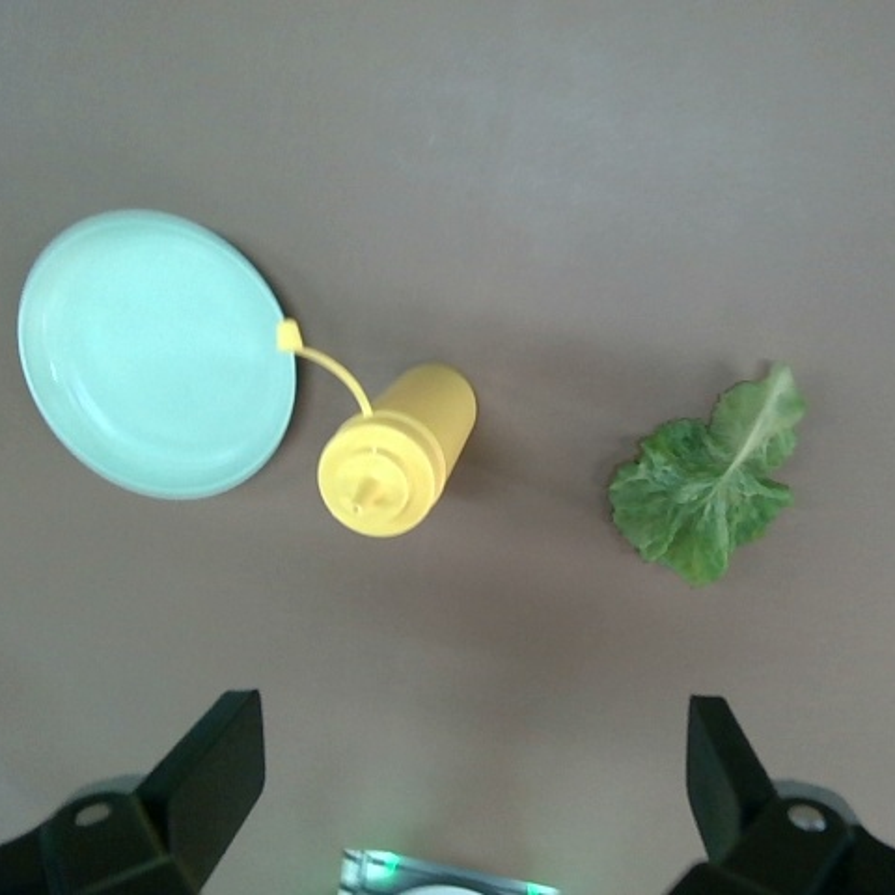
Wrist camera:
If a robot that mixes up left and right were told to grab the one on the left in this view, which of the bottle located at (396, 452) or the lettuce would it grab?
the lettuce
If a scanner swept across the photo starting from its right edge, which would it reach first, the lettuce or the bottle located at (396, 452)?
the lettuce
